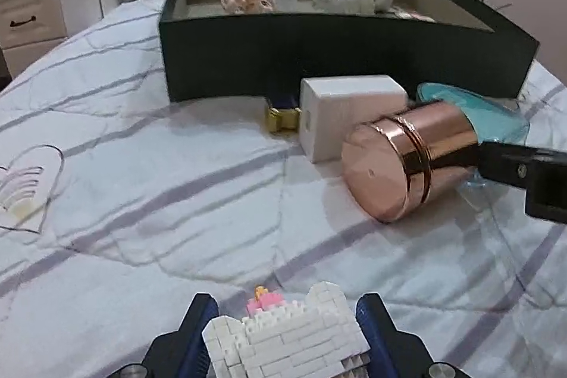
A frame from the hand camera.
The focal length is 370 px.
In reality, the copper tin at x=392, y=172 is four centimetres wide.
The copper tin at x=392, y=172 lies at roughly fourteen centimetres from the camera.
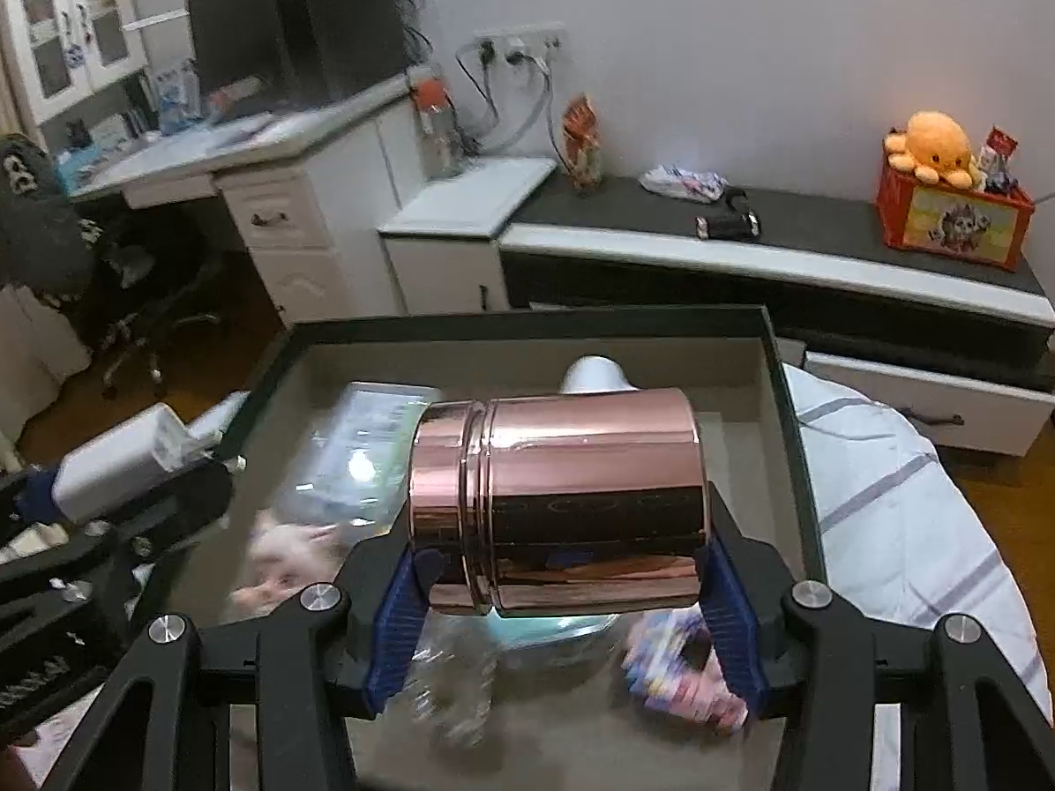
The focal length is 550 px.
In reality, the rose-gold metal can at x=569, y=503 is five centimetres wide.
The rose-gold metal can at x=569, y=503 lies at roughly nine centimetres from the camera.
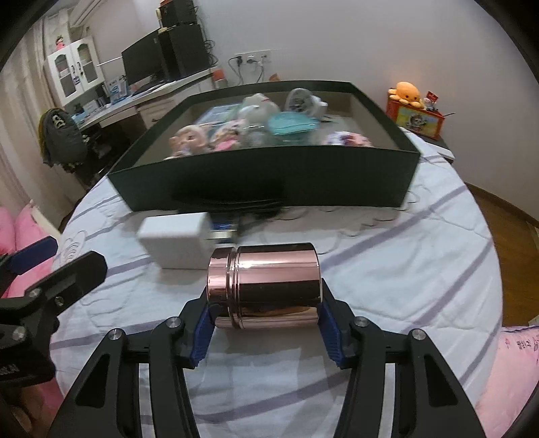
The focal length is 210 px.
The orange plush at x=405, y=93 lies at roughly seventy-one centimetres from the camera.
